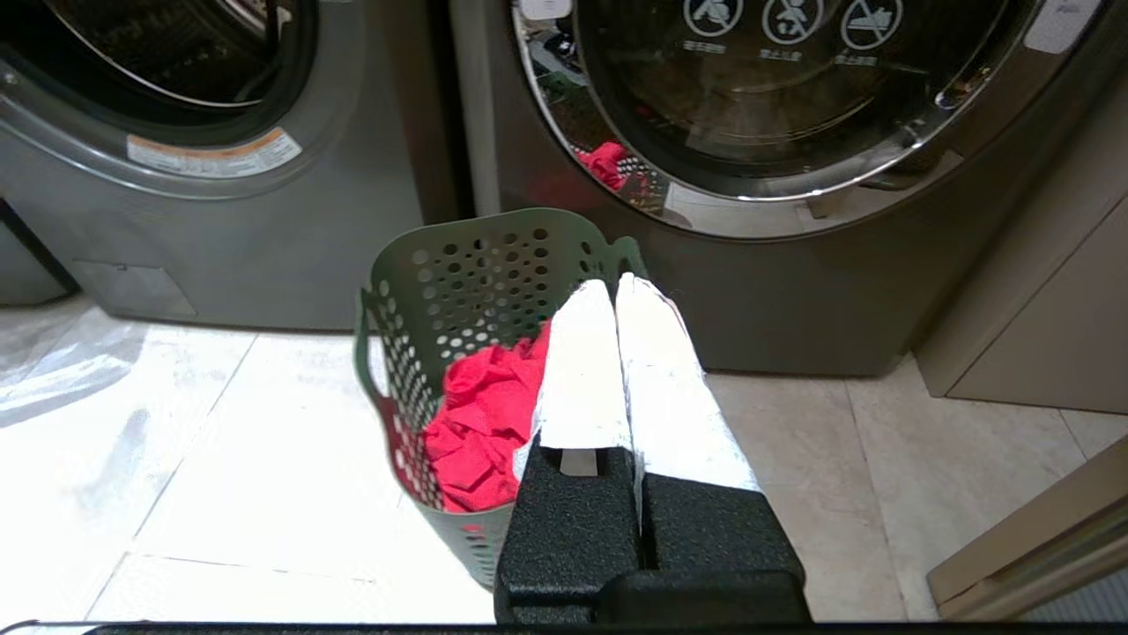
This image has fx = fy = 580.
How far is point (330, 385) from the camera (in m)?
0.90
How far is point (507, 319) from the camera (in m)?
0.83
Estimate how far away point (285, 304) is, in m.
0.91
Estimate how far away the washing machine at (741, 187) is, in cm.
68.4
